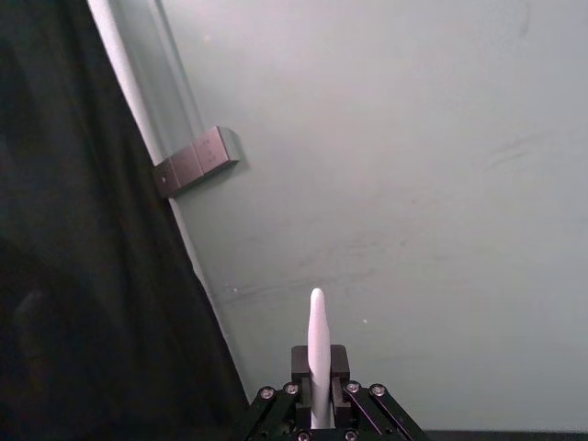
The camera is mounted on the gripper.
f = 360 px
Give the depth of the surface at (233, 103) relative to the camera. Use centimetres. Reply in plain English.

Measured from the camera, the surface at (233, 103) is 85.8 cm away.

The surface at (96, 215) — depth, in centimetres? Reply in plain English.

The z-distance from the camera to the surface at (96, 215) is 90.6 cm.

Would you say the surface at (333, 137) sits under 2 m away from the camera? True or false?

true

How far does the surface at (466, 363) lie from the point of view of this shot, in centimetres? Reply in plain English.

The z-distance from the camera to the surface at (466, 363) is 68.6 cm.

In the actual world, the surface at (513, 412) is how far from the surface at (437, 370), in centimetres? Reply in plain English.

The 3D distance between the surface at (513, 412) and the surface at (437, 370) comes to 14.0 cm.

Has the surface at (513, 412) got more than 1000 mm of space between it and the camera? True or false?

false

